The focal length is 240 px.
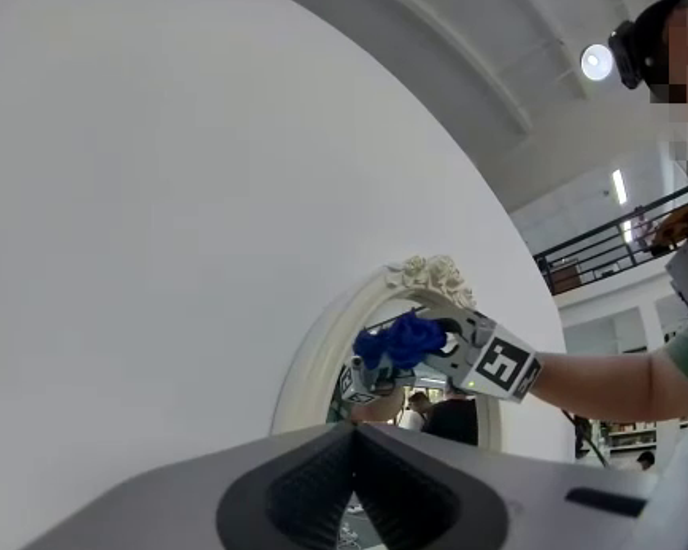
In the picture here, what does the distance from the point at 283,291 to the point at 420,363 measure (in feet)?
0.814

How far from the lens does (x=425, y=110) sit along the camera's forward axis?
3.973ft

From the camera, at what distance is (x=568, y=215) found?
136.73 inches

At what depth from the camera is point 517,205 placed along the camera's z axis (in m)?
3.973

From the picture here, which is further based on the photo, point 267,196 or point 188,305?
point 267,196

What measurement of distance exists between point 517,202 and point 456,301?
4.851 metres

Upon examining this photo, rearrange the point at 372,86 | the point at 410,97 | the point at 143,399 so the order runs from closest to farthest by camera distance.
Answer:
the point at 143,399, the point at 372,86, the point at 410,97

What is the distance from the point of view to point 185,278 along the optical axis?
26.7 centimetres

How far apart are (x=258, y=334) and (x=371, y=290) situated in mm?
178

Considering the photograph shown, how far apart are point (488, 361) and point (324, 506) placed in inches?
10.23

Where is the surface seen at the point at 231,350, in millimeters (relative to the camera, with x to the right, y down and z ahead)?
(-137, 89, 266)

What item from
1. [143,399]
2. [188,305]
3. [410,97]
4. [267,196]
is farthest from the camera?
[410,97]

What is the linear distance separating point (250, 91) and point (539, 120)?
5.160m

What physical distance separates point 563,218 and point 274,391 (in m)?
5.496

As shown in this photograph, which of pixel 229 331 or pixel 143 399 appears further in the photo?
pixel 229 331

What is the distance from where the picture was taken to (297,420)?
23.8 centimetres

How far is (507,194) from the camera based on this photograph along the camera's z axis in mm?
3982

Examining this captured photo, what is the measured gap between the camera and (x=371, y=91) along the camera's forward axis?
0.847m

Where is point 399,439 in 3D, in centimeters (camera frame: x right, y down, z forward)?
(2.2, 6.7, 8.2)

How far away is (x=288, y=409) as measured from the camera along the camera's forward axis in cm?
24.8

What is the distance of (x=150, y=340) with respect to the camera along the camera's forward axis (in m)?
0.220

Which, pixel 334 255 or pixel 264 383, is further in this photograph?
pixel 334 255

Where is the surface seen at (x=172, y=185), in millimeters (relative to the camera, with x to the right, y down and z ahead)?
(-243, -133, 299)
